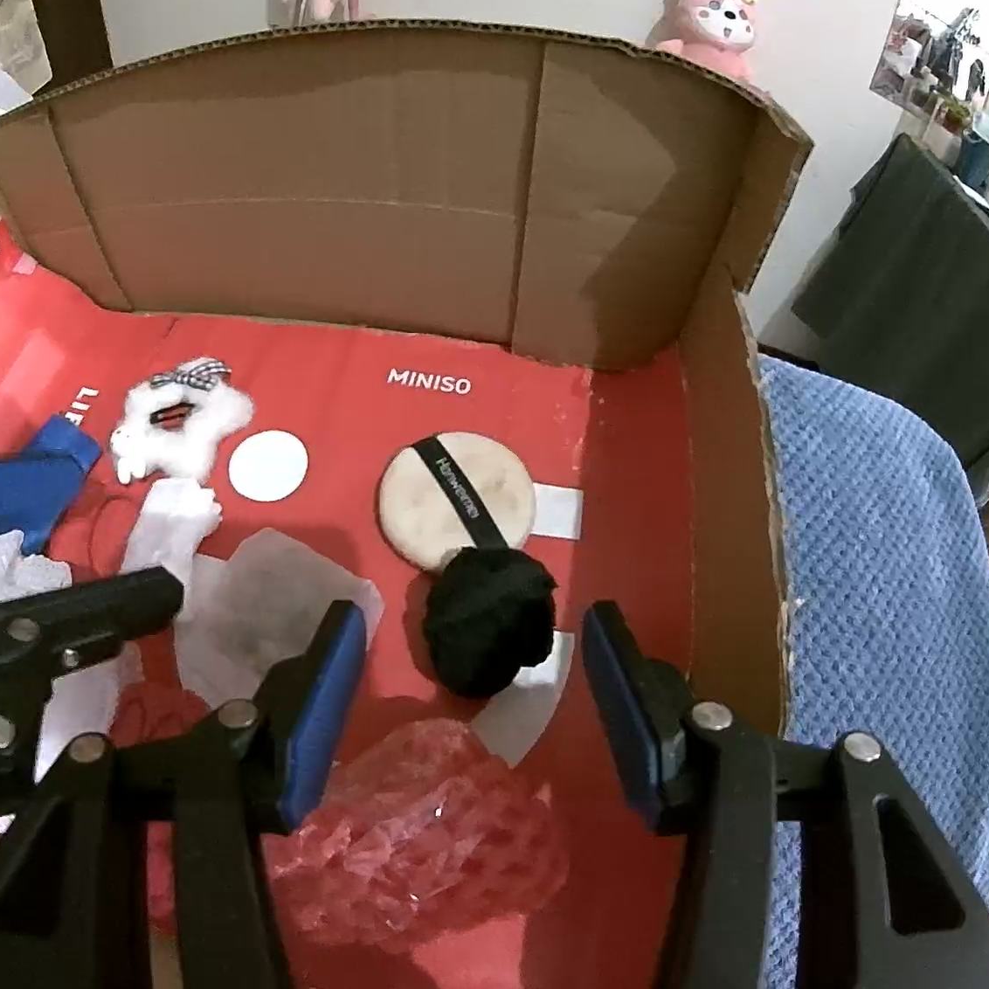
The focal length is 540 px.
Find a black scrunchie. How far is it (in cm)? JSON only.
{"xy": [492, 614], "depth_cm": 14.2}
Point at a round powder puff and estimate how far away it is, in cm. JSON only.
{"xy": [418, 520], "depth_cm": 18.0}
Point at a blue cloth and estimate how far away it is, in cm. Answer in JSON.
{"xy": [25, 492], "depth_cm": 17.2}
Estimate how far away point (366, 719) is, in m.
0.15
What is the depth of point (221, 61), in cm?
12.8
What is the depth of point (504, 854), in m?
0.10
